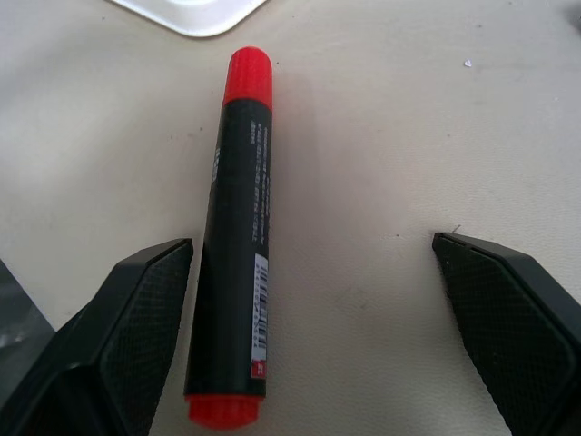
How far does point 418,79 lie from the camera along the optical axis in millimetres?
129

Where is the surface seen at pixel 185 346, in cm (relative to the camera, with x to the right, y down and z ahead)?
(-2.7, 3.5, 9.6)

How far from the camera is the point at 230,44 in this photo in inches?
5.85

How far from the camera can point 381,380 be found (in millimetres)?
86

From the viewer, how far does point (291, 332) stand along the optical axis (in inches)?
3.71

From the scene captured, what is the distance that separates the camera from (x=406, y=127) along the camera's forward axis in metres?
0.120

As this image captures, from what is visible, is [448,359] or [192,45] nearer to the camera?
[448,359]

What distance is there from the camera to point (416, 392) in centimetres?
8.3

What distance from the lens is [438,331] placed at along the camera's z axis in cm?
9.0

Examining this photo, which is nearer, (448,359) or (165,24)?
(448,359)

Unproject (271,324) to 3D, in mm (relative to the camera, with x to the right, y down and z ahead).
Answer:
(-4, 29, 96)

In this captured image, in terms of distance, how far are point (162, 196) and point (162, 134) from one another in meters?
0.026

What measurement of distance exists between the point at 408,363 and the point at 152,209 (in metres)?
0.088

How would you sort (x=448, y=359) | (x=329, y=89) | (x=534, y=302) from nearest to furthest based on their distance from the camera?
(x=534, y=302)
(x=448, y=359)
(x=329, y=89)

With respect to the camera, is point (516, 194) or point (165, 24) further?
point (165, 24)

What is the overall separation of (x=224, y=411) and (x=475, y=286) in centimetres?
6.1

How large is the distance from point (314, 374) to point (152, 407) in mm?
38

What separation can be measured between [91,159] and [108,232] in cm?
3.3

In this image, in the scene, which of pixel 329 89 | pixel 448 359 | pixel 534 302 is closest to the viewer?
pixel 534 302

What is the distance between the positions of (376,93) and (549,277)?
0.279ft

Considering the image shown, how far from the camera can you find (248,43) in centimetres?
14.8

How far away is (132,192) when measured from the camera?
120 millimetres

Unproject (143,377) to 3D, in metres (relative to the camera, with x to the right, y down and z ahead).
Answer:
(-0.026, 0.030, 0.066)
